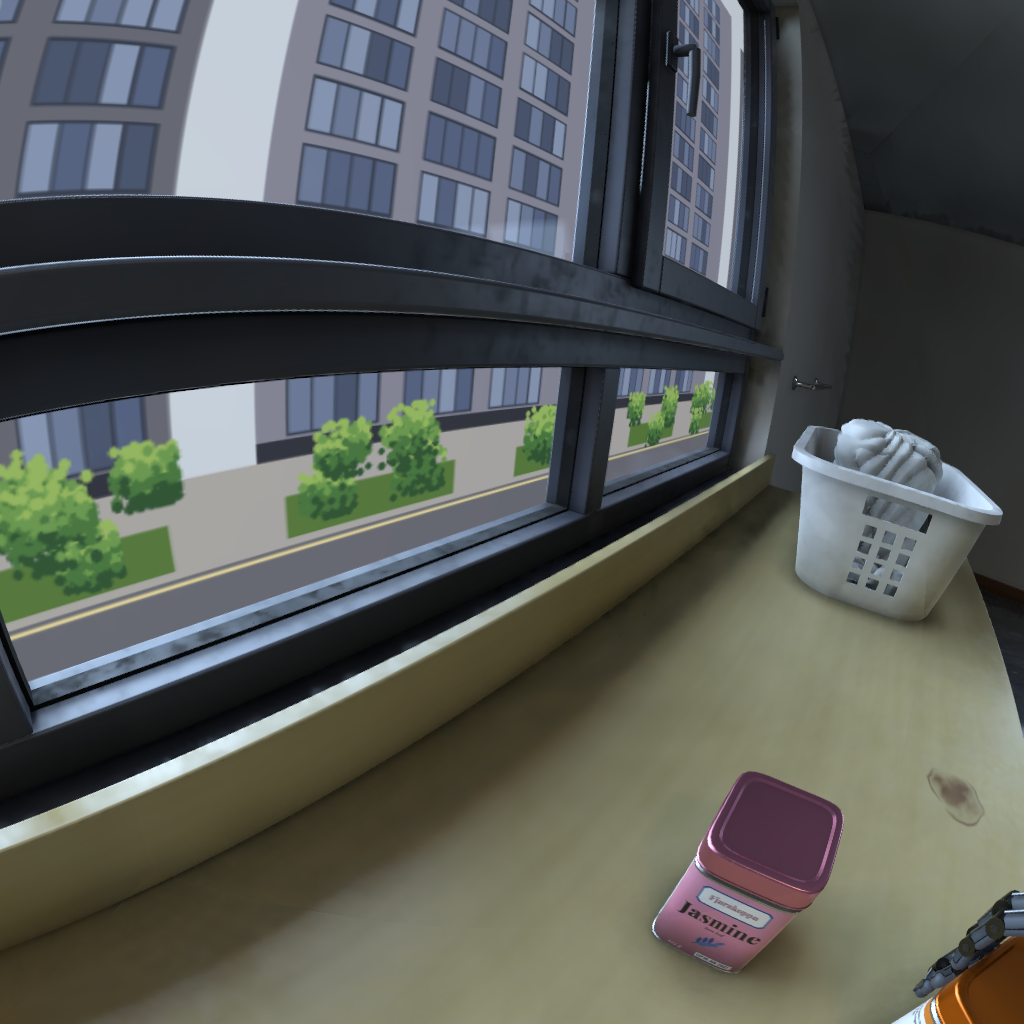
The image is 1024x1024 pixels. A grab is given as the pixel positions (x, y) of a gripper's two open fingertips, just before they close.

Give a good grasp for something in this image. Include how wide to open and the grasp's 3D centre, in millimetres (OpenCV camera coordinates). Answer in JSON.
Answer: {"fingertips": [[680, 861], [819, 899]], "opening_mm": 90, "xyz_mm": [136, 210, 227]}

